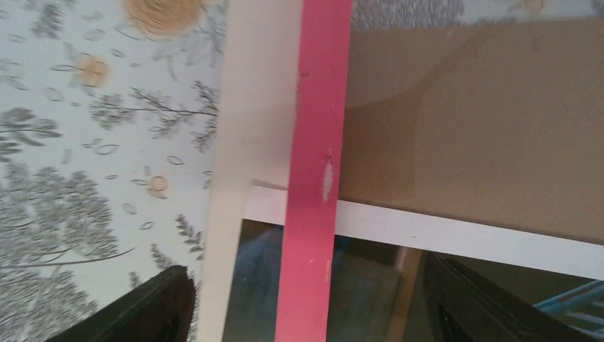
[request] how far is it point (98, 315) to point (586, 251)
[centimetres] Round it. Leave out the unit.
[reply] 19
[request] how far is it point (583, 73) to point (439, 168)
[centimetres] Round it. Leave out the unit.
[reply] 8
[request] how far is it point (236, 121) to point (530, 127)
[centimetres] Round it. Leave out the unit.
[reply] 14
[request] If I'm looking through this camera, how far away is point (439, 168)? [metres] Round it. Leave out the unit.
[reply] 0.15
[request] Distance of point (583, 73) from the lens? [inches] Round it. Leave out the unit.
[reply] 6
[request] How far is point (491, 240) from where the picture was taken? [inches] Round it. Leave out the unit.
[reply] 6
